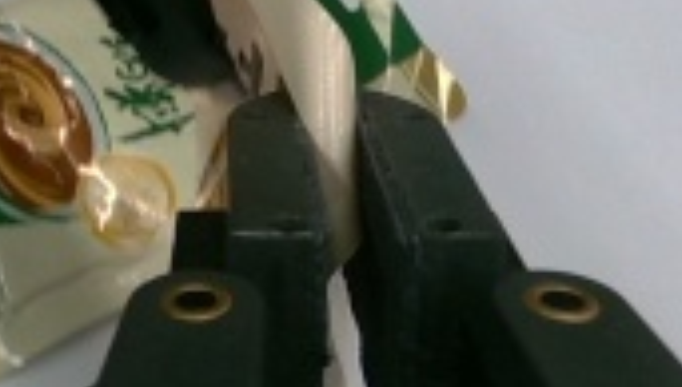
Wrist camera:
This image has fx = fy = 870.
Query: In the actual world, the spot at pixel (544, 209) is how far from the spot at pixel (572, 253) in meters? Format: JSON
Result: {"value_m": 0.017}
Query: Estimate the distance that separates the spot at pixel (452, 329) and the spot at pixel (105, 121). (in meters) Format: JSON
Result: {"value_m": 0.199}
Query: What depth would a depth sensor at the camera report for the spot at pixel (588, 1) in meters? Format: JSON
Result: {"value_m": 0.353}
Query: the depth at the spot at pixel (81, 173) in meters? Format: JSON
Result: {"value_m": 0.248}
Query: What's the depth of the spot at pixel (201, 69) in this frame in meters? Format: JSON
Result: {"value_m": 0.163}
